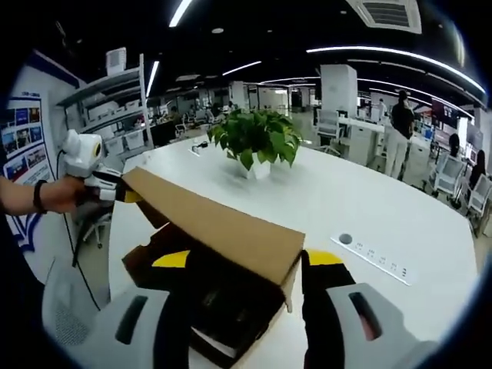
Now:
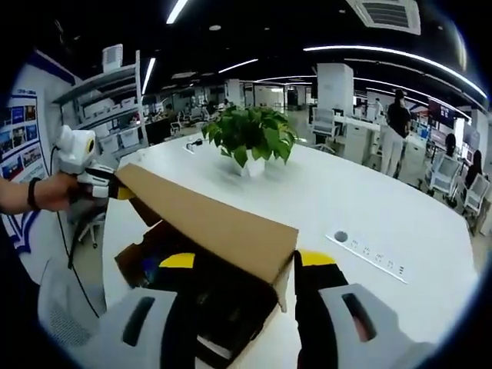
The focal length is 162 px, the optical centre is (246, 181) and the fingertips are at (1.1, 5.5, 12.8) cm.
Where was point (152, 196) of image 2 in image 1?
[159, 199]
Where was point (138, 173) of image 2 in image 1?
[145, 177]
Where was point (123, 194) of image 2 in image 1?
[130, 198]
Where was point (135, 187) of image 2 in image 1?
[142, 190]
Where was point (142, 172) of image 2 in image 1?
[149, 176]
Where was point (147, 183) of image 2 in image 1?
[154, 187]
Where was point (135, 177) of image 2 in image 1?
[142, 180]
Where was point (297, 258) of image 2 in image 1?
[305, 258]
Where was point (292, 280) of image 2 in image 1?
[299, 280]
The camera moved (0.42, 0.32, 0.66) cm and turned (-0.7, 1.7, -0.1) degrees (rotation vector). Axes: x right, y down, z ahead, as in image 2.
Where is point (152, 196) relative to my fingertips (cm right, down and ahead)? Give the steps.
In image 1: (159, 199)
Lens distortion: too large to triangulate
Depth ≈ 15.3 cm
Right of the camera ≈ -10.1 cm
Down from the camera ≈ 1.6 cm
Offset = (right, down, depth) - fingertips = (-10.1, 1.6, 15.3) - (1.1, 5.5, 12.8) = (-11.2, -3.9, 2.5) cm
Is that point where the fingertips would close? no
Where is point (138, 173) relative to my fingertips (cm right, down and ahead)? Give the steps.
In image 1: (145, 177)
Lens distortion: too large to triangulate
Depth ≈ 20.7 cm
Right of the camera ≈ -16.4 cm
Down from the camera ≈ -1.3 cm
Offset = (right, down, depth) - fingertips = (-16.4, -1.3, 20.7) - (1.1, 5.5, 12.8) = (-17.5, -6.8, 7.9) cm
Is that point where the fingertips would close? no
